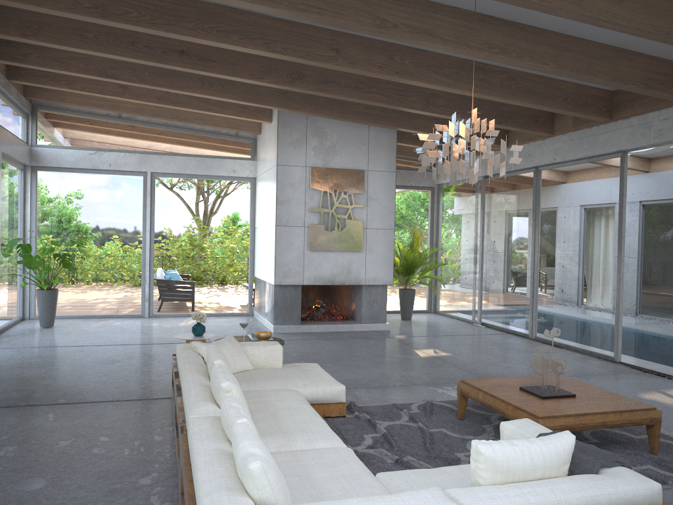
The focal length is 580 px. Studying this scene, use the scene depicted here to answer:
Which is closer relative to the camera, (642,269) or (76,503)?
(76,503)

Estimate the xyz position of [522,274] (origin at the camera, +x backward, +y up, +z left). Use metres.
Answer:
(-9.60, -0.36, -3.07)

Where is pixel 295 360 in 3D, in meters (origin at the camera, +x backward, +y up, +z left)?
(-7.24, -1.34, 0.51)

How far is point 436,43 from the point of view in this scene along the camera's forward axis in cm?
550

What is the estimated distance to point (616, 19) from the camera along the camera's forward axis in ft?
15.3

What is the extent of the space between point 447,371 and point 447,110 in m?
3.61

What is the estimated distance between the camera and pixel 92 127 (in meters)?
10.4

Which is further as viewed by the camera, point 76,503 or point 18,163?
point 18,163

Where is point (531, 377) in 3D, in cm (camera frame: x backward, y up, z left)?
(-506, -109, -169)

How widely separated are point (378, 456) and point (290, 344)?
4351 mm

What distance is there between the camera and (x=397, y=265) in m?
11.5

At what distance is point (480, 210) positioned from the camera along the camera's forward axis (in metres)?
10.8

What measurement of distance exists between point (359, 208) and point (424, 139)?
18.7ft

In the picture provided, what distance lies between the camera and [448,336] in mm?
9327

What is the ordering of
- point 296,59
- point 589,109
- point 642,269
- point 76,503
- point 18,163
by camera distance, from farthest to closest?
1. point 642,269
2. point 18,163
3. point 589,109
4. point 296,59
5. point 76,503

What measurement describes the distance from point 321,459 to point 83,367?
4401 mm

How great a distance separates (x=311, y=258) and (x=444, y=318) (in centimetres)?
353

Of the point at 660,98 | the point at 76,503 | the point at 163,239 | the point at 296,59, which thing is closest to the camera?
the point at 76,503

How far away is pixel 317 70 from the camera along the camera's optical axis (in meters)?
7.58

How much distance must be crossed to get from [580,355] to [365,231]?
12.4 ft

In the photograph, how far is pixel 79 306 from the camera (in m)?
10.5

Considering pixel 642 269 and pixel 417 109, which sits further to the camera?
pixel 642 269

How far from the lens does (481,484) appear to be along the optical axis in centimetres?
246
